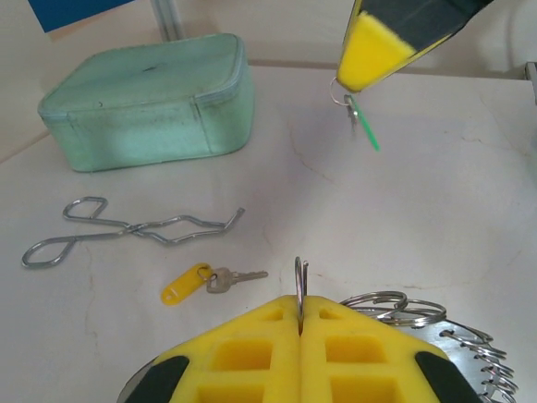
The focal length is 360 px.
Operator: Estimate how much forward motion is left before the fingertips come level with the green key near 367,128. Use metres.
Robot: 0.399 metres
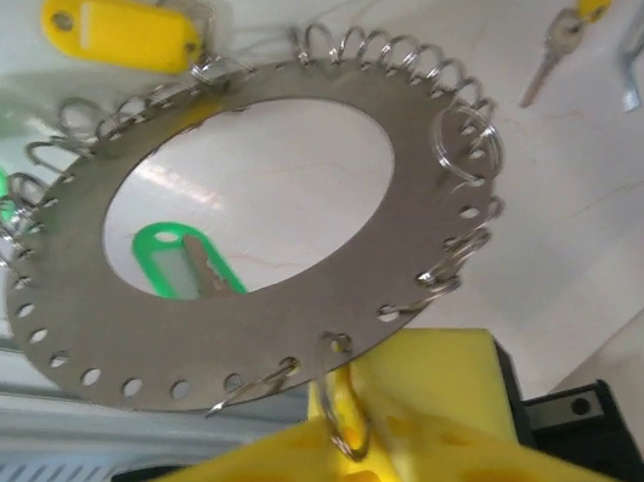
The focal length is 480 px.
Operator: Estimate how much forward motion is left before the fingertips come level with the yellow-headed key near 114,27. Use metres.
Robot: 0.104 metres
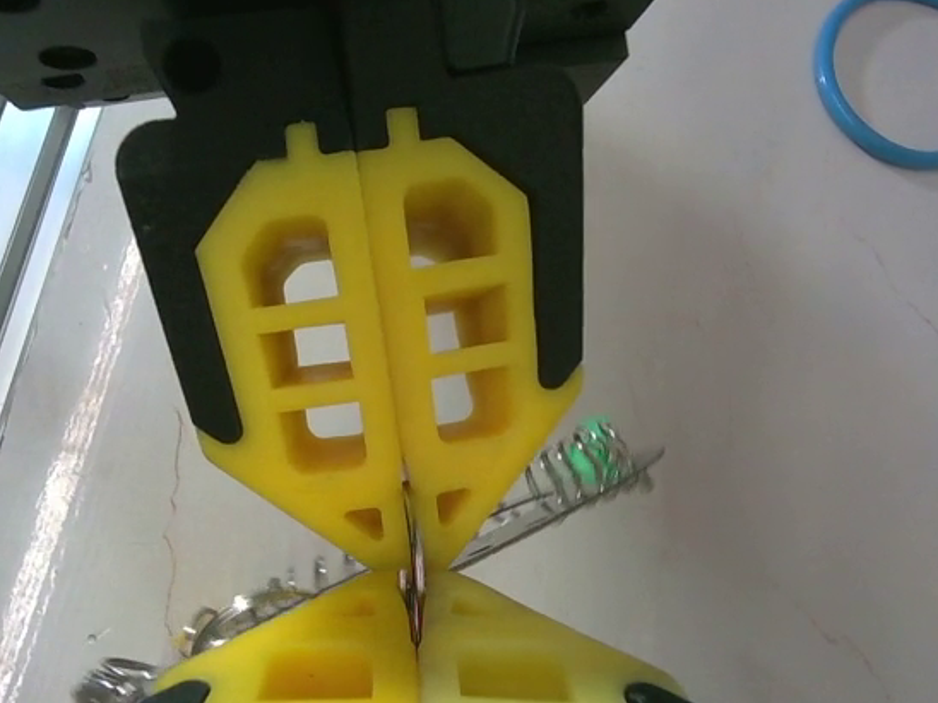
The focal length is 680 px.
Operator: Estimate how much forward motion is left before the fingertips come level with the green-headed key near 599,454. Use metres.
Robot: 0.170 metres
